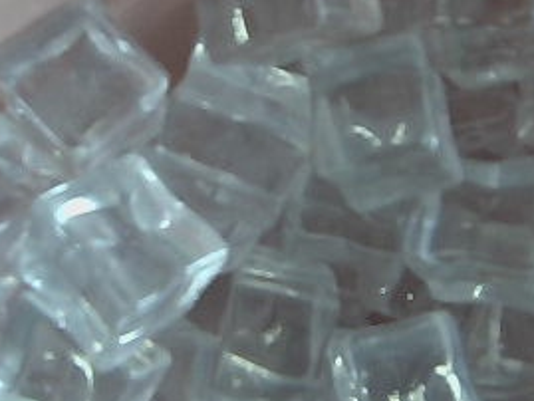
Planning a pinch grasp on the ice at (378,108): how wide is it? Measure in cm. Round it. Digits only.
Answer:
2
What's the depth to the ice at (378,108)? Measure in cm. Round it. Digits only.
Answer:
16
